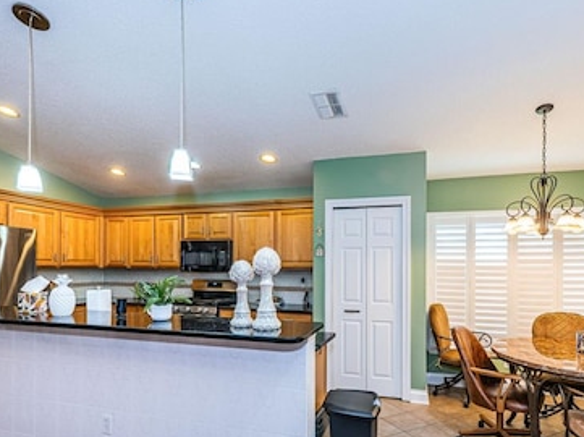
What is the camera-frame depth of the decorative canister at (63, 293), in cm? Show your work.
Edge pixels: (61, 274), (61, 317)
True span parallel to the image plane ≈ 29.5 cm
Span in the image = 317 - 274 = 43 px
Focal length ≈ 380 px
Depth = focal length * true span / span in the image = 380 * 29.5 / 43 = 260.7 cm
